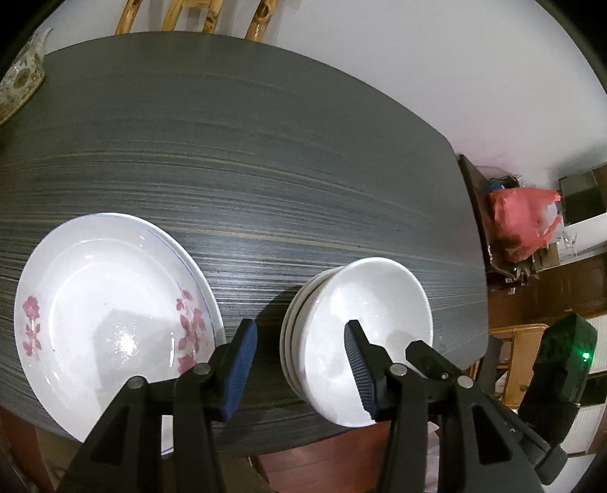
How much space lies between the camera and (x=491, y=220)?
703 millimetres

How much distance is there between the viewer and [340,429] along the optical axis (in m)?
0.205

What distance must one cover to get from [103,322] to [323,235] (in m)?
0.223

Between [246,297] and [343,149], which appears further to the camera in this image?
[343,149]

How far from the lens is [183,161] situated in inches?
7.45

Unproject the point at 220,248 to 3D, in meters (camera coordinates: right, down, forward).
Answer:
(-0.067, -0.012, 0.192)

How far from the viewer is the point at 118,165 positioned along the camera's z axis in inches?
6.24

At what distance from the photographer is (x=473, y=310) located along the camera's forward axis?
0.379 metres

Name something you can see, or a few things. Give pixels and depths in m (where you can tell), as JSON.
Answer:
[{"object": "dark striped table", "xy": [247, 152], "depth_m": 0.221}, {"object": "red bag", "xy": [520, 224]}]

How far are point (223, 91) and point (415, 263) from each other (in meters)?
0.349

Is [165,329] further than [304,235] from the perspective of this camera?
No

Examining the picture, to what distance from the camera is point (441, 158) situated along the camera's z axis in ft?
1.468

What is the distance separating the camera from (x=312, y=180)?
0.250 meters

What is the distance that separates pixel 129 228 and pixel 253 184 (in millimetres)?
125

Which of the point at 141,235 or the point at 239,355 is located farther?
the point at 141,235

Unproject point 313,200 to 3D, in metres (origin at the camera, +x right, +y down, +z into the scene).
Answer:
(0.016, -0.068, 0.245)

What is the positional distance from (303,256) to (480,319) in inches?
17.92

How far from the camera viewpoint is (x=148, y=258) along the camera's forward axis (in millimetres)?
143
